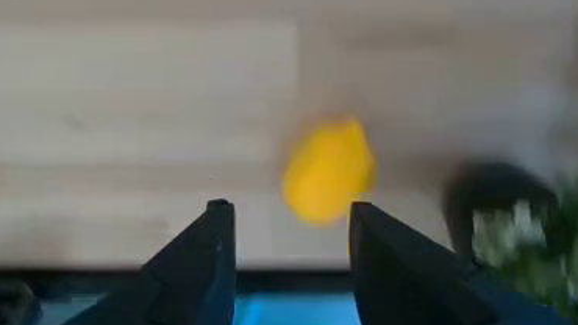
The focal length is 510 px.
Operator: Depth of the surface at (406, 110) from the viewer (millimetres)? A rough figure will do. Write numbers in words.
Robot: three hundred thirty-three millimetres
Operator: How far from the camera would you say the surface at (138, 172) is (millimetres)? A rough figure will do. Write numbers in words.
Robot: three hundred forty-eight millimetres
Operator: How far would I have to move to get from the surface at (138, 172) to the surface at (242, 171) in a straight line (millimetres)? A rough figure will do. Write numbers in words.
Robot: seventy-three millimetres
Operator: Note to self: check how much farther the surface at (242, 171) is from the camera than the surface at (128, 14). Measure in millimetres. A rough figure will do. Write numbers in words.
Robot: fifty-eight millimetres
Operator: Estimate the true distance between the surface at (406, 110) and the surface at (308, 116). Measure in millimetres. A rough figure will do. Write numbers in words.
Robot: sixty-three millimetres
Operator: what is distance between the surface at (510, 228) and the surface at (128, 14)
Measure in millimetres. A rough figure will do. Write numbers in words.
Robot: two hundred thirty-four millimetres
